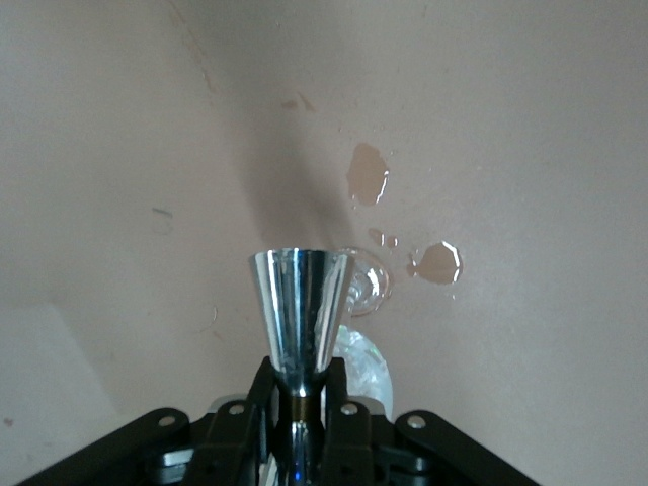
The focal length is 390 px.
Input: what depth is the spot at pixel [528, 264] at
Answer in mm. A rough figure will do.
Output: 330 mm
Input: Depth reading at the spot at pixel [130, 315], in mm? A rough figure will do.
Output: 421 mm
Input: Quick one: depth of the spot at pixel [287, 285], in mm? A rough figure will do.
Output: 129 mm
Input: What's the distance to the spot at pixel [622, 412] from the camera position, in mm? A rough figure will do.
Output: 374 mm
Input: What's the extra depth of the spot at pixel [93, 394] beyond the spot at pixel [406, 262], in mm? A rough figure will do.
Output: 135 mm
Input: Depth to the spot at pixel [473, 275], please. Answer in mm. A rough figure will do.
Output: 342 mm
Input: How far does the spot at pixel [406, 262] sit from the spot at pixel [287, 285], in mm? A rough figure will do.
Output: 233 mm
